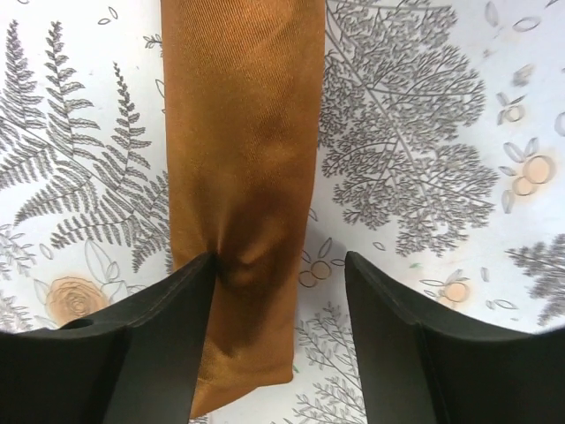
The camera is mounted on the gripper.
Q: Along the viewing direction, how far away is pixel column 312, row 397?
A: 7 in
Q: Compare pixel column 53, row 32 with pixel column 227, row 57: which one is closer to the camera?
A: pixel column 227, row 57
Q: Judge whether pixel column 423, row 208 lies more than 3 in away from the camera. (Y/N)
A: Y
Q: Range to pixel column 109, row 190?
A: 6 in
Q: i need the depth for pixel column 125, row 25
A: 5 in
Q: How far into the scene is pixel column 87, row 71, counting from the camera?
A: 6 in
